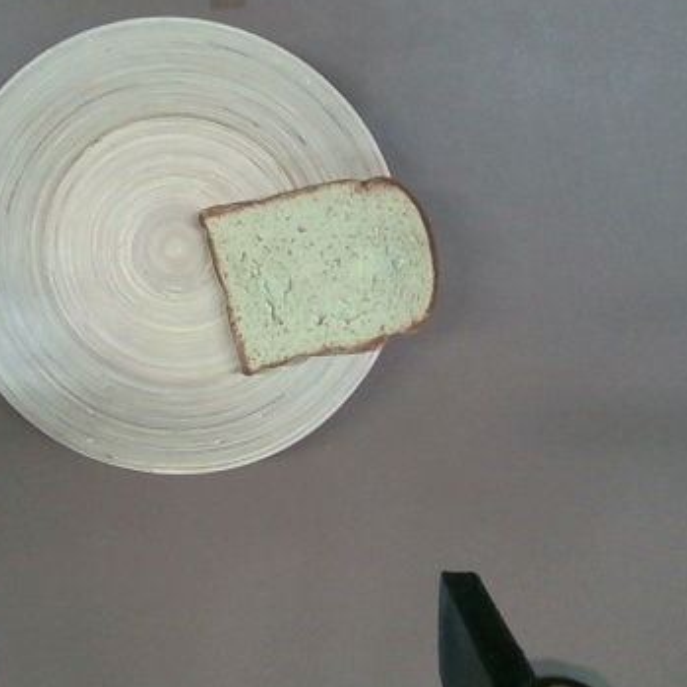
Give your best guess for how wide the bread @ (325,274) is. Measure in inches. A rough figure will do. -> approx. 5 inches
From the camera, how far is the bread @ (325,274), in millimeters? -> approx. 493 millimeters
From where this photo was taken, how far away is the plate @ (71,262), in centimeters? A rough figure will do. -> approx. 53 centimeters
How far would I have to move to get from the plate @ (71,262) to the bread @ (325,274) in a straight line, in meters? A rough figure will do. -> approx. 0.18 meters
